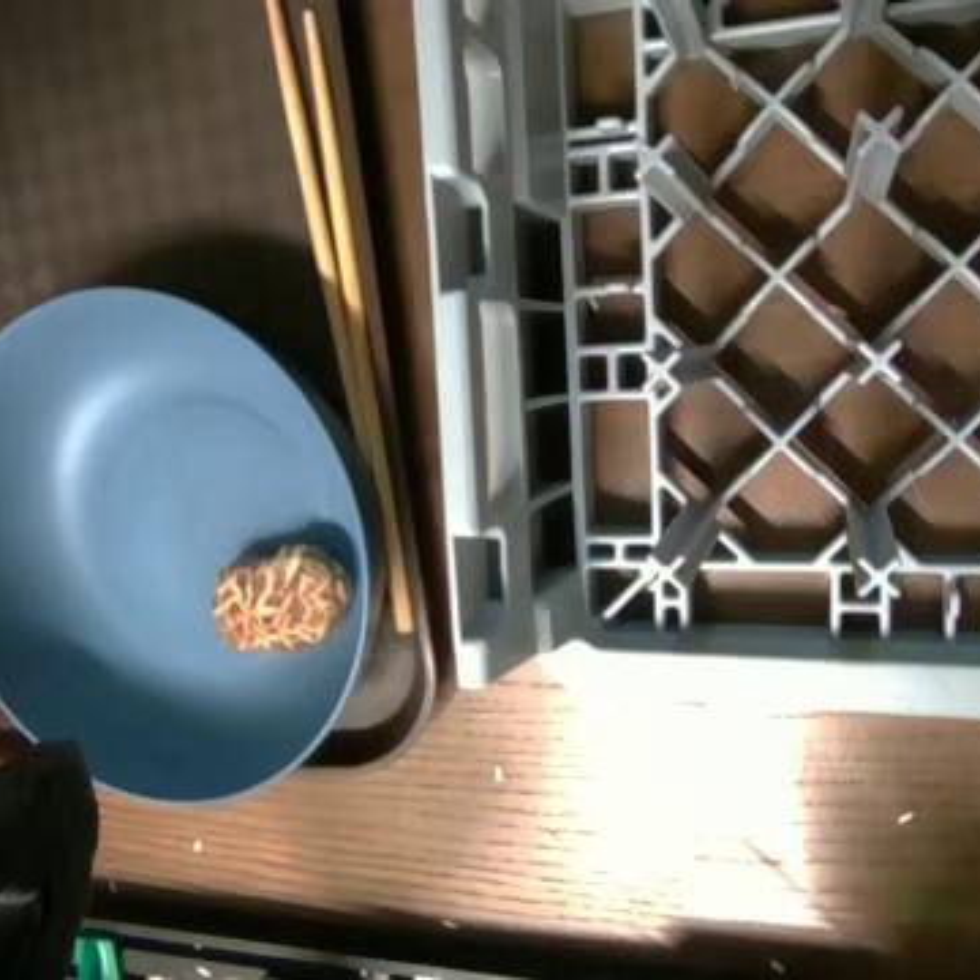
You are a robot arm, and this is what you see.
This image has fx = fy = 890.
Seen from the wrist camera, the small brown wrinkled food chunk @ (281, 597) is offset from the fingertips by one hundred eight millimetres to the left.
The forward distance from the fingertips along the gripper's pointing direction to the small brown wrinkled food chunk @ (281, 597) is two hundred twenty-three millimetres.
